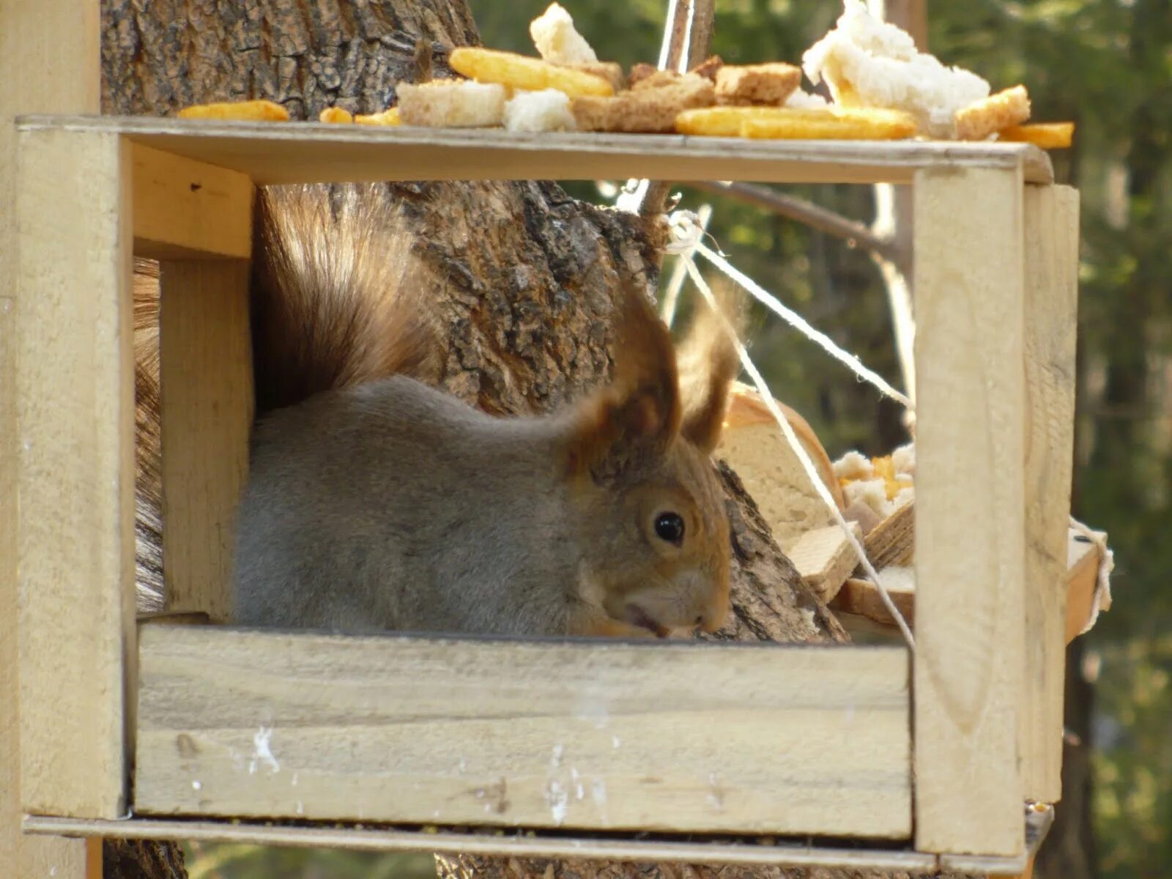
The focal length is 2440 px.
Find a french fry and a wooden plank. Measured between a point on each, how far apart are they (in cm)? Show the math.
French fry: at (830, 126), depth ≈ 70.1 cm
Wooden plank: at (542, 152), depth ≈ 71.4 cm
Offset in the image plane ≈ 8.3 cm
Depth offset = 71.4 - 70.1 = 1.3 cm
Distance = sqrt(offset in the image plane^2 + depth offset^2) = sqrt(8.3^2 + 1.3^2) = 8.4 cm
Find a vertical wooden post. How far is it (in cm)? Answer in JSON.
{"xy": [78, 472], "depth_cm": 73.4}
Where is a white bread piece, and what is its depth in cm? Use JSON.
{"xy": [451, 103], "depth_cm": 70.0}
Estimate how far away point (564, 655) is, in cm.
72.8
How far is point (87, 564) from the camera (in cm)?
73.7
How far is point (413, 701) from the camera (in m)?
0.734
